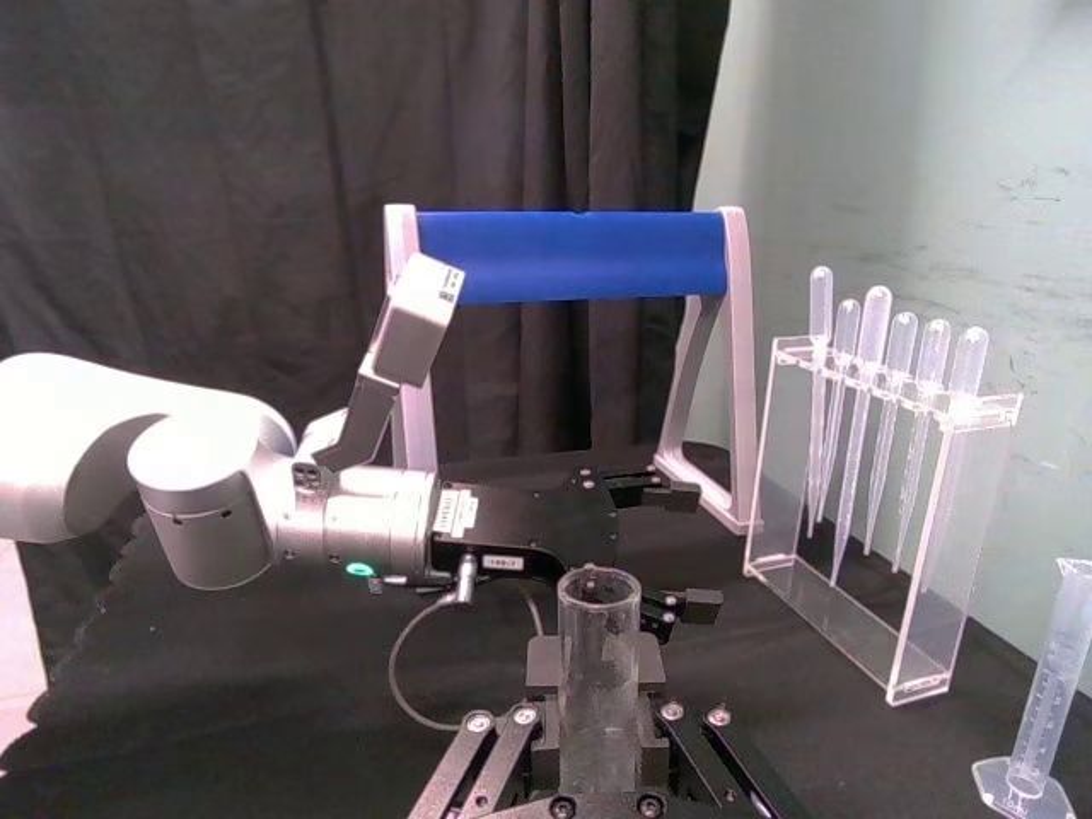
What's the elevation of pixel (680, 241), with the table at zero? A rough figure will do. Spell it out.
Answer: twenty-five centimetres
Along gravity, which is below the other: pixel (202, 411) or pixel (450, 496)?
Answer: pixel (450, 496)
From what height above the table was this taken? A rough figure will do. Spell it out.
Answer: thirty centimetres
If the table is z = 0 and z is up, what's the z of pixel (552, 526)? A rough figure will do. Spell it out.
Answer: twelve centimetres
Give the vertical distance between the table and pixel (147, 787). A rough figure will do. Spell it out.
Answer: zero centimetres
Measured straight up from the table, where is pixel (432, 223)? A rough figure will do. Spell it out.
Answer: twenty-six centimetres
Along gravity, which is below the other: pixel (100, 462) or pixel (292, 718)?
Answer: pixel (292, 718)
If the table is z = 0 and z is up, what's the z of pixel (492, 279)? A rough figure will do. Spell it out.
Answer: twenty-two centimetres
